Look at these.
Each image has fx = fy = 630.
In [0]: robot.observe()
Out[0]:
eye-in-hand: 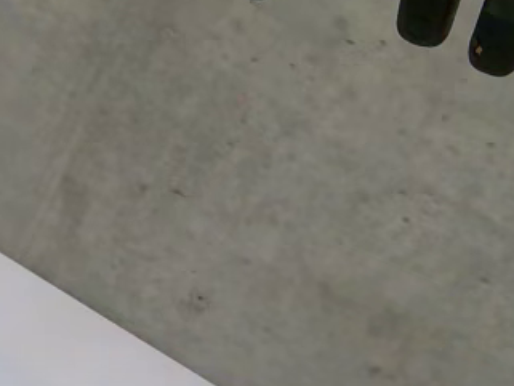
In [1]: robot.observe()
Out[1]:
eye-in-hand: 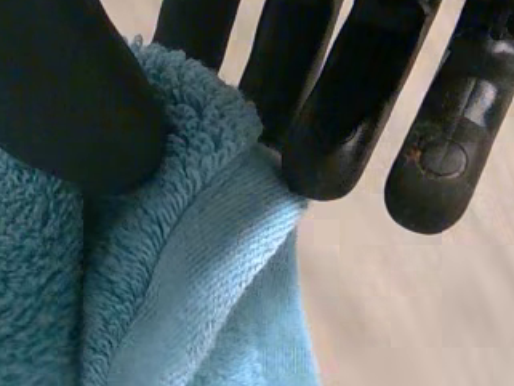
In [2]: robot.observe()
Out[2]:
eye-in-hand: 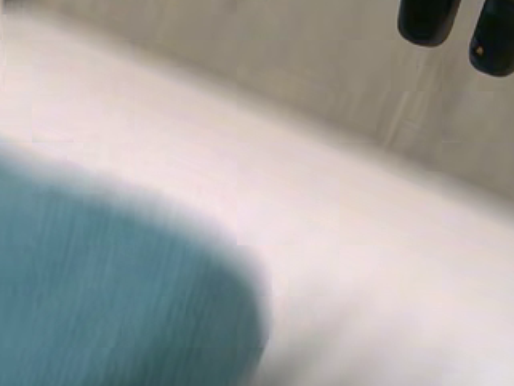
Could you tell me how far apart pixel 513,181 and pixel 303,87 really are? 237 millimetres
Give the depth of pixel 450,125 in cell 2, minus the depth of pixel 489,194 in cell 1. 90 millimetres
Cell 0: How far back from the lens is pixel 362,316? 660 millimetres
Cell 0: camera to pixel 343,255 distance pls 658 millimetres
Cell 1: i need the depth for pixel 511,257 530 millimetres
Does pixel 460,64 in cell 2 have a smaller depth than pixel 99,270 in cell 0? yes
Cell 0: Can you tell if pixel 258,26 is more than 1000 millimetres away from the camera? no
